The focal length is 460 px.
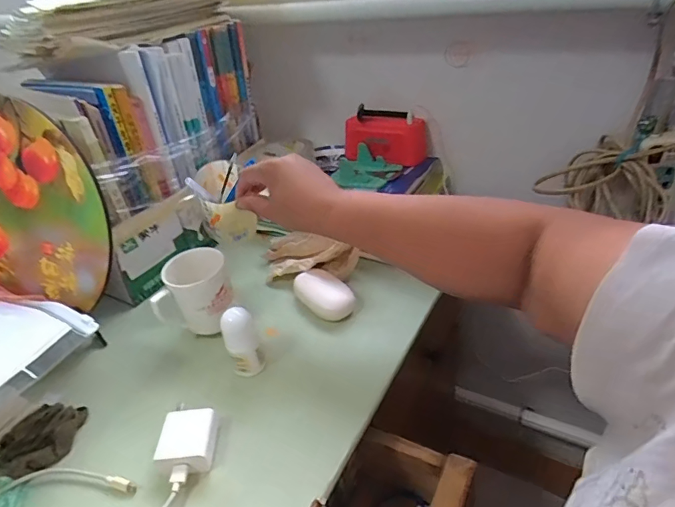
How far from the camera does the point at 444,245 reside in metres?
0.42

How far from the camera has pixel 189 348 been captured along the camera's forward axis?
56.2 centimetres

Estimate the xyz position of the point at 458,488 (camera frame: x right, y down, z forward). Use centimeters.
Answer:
(11.8, 22.8, 44.7)

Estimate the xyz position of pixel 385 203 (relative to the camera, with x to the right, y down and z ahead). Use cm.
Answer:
(4.8, -5.0, 45.6)

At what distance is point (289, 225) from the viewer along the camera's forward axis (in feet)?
1.64

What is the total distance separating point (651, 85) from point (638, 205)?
0.15 metres

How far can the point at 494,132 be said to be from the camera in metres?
0.82

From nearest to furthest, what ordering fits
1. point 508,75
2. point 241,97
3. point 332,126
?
point 508,75 < point 241,97 < point 332,126

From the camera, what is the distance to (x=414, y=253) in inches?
17.19

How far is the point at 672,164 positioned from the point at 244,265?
58.8 centimetres

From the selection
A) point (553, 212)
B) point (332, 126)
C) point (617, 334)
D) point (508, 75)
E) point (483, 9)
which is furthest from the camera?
point (332, 126)

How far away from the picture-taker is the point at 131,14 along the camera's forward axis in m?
0.62

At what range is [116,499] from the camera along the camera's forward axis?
1.379ft

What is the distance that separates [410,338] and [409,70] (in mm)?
462

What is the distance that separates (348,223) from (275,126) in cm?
54.9

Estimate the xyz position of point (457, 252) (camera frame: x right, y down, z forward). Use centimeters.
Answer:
(11.0, -0.1, 42.2)

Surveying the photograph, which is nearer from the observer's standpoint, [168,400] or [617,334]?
[617,334]

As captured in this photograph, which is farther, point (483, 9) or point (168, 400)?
point (483, 9)

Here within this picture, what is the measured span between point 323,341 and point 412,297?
120mm

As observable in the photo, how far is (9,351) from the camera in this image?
1.444 feet

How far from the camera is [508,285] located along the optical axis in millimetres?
413

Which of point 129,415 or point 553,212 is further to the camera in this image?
point 129,415

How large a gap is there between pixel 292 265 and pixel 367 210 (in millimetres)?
209
